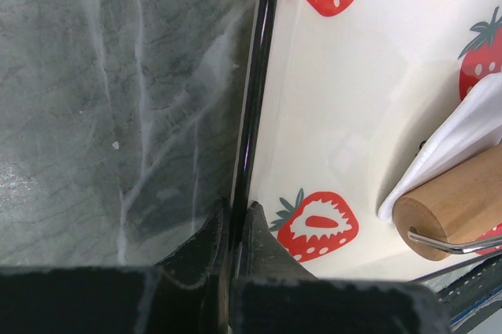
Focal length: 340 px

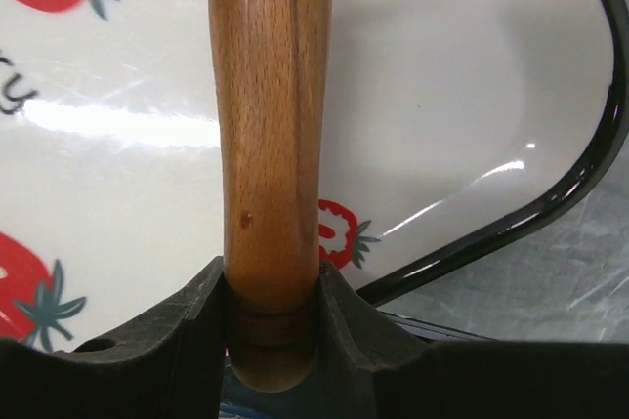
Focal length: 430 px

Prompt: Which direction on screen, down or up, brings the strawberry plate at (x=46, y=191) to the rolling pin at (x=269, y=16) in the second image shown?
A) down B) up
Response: B)

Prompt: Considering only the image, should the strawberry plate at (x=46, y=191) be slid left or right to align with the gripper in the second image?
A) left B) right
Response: B)

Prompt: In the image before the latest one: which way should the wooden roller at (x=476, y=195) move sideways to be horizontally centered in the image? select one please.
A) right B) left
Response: B)

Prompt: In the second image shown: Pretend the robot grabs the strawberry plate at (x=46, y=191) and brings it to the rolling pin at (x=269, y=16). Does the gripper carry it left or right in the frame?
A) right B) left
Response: A)

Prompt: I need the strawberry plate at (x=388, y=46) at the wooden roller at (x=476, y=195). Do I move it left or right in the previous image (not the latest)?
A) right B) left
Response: A)

